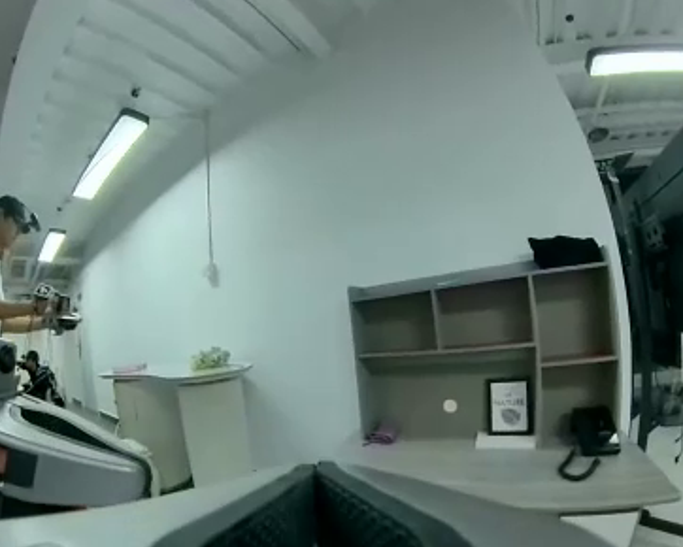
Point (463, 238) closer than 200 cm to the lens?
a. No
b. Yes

b

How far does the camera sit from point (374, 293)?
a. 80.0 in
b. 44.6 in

b

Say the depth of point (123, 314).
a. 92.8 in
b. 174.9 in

a

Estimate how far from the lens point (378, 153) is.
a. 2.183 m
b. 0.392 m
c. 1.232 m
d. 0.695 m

c

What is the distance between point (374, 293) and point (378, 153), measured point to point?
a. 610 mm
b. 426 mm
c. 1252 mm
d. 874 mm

a

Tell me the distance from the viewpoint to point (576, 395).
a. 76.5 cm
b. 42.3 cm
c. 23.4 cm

a

